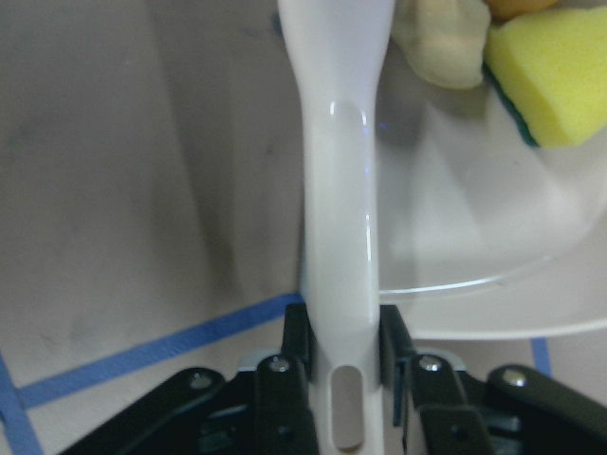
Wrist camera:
What's the camera's distance to pixel (x=560, y=227)?
[A] 0.135 meters
[B] 0.226 meters
-> B
How far is pixel (x=323, y=244) from pixel (x=542, y=363)?
[A] 0.315 meters
[B] 0.169 meters
[C] 0.090 meters
[D] 0.048 meters
-> B
How far does the camera sit from pixel (x=542, y=363)?
[A] 0.232 meters
[B] 0.468 meters
-> A
